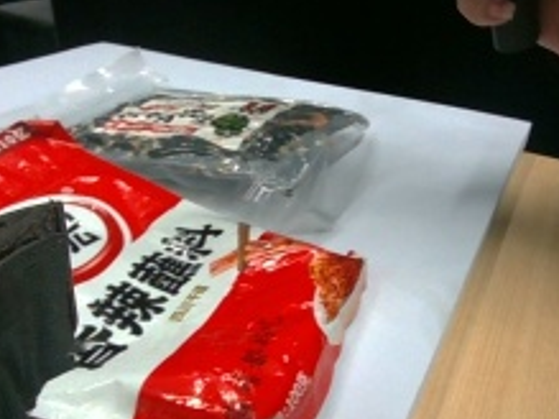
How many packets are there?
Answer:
There are two packets.
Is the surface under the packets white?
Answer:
Yes, the surface under the packets is white.
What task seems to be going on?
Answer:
It looks like a gripper is being used to handle or pick up packaged food.
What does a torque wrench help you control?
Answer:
It helps you control how tightly a bolt or nut is turned.
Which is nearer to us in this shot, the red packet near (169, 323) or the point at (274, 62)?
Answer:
the red packet near (169, 323)
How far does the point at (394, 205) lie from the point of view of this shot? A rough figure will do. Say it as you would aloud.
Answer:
thirty-five centimetres
